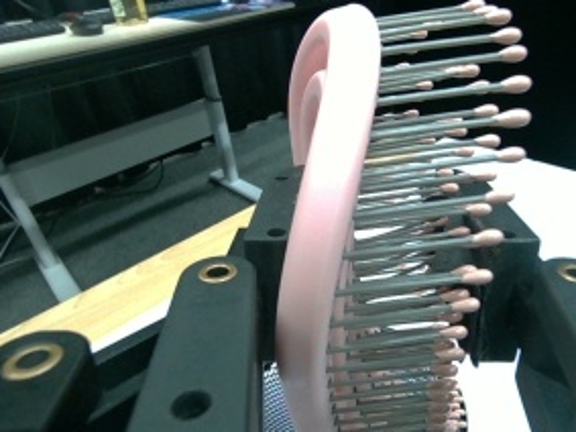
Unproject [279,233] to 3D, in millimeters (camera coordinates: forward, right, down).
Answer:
(90, -1, 4)

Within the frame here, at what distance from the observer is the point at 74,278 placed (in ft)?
5.290

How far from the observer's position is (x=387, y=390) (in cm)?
8.9

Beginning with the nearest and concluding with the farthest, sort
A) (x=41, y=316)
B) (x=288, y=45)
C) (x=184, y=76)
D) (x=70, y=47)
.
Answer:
(x=41, y=316) < (x=70, y=47) < (x=184, y=76) < (x=288, y=45)

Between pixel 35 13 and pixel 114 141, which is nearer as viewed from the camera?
pixel 35 13

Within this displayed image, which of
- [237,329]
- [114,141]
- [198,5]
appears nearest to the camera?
[237,329]

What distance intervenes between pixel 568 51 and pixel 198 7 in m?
1.119

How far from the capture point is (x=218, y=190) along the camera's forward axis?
2021 millimetres

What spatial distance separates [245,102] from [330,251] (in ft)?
7.871

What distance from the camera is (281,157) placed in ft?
7.208

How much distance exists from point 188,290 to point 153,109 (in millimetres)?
1984

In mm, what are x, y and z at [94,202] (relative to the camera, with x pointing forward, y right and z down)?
(2057, -837, -56)

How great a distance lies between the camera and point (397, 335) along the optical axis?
8.6cm

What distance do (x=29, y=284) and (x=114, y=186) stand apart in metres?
0.608

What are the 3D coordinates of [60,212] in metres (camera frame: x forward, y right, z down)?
(1.968, -0.938, -0.011)

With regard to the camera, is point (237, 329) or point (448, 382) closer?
point (237, 329)

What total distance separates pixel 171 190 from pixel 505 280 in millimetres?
2072

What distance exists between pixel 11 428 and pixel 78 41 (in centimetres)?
125.3

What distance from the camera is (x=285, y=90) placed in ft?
8.164

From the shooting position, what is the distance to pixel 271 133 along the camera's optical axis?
2.456m

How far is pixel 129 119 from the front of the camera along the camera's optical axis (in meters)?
1.890

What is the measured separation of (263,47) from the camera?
2314 mm
